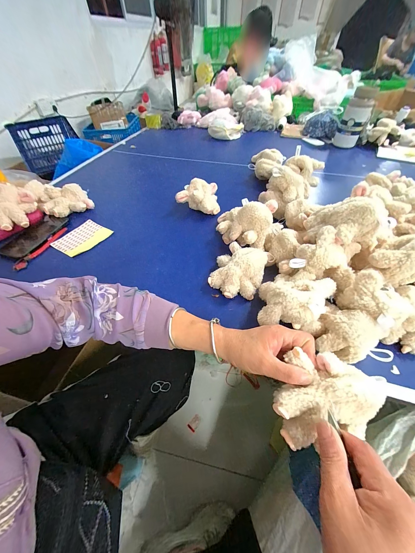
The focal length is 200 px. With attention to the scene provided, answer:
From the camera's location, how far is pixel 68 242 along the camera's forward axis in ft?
1.67

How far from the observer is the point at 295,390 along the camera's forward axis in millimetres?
240

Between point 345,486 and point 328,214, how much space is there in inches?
14.81

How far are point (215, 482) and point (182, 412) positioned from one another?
0.21m

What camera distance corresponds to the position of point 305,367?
247 millimetres

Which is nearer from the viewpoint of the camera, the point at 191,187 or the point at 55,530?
the point at 55,530

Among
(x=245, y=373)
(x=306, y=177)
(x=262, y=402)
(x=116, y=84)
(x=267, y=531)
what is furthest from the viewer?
(x=116, y=84)

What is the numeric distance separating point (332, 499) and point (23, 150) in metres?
1.79

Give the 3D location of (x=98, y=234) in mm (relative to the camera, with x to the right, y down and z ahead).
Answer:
(-284, -111, 532)

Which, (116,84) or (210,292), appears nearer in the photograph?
(210,292)

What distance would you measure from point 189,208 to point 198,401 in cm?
68.4

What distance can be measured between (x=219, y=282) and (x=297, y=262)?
14.7 centimetres

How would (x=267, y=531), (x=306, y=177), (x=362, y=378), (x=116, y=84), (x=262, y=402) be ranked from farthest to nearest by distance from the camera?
(x=116, y=84) → (x=262, y=402) → (x=306, y=177) → (x=267, y=531) → (x=362, y=378)

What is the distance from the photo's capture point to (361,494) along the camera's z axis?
0.550ft

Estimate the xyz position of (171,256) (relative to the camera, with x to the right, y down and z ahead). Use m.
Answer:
(-0.087, -0.047, 0.488)

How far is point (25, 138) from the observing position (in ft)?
3.72

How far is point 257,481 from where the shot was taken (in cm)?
61.1

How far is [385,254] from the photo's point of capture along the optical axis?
33.1 centimetres

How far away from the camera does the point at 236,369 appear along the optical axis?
80.8 centimetres

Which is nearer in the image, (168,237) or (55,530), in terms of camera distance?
(55,530)

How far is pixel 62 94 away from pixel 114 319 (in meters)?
2.12

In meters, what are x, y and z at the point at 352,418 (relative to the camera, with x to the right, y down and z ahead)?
(0.174, 0.170, 0.243)

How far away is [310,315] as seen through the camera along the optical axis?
305mm
